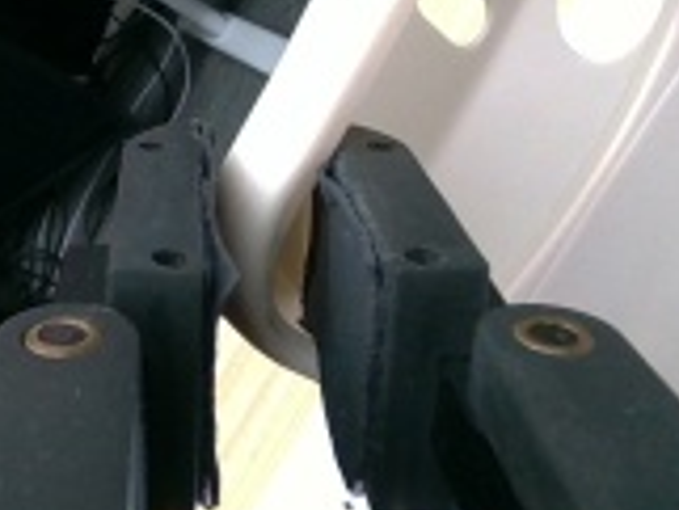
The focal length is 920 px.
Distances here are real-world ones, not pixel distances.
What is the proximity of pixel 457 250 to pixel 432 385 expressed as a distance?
1.3 cm

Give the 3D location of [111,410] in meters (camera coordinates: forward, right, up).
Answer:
(0.067, -0.017, -0.012)

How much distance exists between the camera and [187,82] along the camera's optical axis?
1.672 metres

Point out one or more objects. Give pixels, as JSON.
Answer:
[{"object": "case", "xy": [660, 94]}]

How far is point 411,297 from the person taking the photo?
83mm

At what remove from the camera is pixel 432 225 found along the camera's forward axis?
89mm

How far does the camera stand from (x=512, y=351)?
0.077m

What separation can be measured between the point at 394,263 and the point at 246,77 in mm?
1509

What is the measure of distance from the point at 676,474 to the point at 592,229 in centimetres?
8.1

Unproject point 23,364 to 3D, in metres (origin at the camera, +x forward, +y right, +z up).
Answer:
(0.071, -0.025, -0.009)

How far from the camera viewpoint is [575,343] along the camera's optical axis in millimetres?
80

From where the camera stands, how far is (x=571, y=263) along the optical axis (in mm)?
143

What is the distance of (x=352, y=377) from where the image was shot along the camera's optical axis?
91 mm

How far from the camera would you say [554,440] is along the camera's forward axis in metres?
0.067
